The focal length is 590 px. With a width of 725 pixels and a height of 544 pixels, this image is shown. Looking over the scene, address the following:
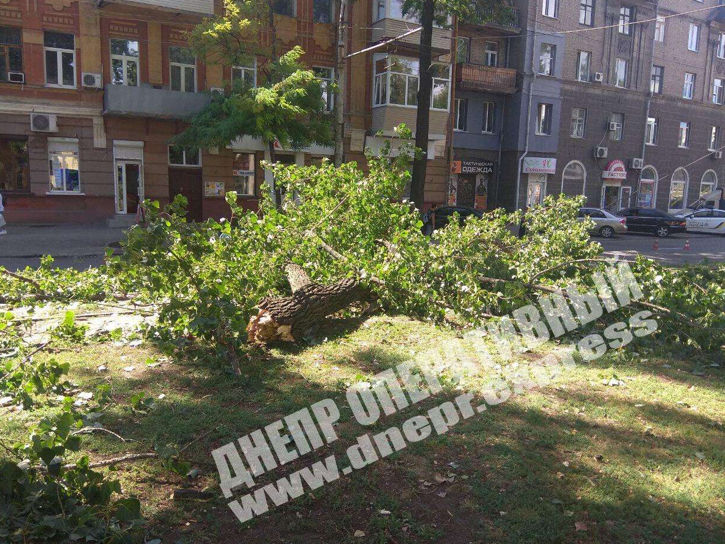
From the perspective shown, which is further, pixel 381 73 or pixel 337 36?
pixel 381 73

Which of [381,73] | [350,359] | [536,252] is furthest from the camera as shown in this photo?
[381,73]

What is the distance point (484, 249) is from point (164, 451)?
535 centimetres

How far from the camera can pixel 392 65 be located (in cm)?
2248

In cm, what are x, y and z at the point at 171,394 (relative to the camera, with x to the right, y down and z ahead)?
(-156, 100, 481)

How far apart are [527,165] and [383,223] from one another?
2323 centimetres

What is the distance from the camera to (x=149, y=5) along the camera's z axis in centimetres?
2019

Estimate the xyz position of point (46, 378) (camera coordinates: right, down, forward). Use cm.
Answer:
(-200, 67, 372)

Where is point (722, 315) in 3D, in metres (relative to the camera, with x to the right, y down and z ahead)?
(3.54, 0.43, 5.75)

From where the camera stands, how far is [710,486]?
345 centimetres

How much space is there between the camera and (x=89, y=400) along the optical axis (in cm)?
460

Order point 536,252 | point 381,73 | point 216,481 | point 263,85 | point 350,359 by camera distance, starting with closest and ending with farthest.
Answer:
point 216,481 → point 350,359 → point 536,252 → point 263,85 → point 381,73

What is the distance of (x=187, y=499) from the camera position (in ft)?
11.0

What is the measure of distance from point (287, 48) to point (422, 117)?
9.91m

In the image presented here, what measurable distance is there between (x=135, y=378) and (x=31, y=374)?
4.24 feet

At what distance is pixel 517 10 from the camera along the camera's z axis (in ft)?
95.1

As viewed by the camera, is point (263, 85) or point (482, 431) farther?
point (263, 85)

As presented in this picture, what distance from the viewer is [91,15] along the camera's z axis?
2015 cm

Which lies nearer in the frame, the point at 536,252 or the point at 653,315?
the point at 653,315

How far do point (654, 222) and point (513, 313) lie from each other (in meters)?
24.9

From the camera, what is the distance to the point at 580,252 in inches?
303

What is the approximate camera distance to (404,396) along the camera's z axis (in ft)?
15.6

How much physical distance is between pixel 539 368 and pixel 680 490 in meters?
2.15
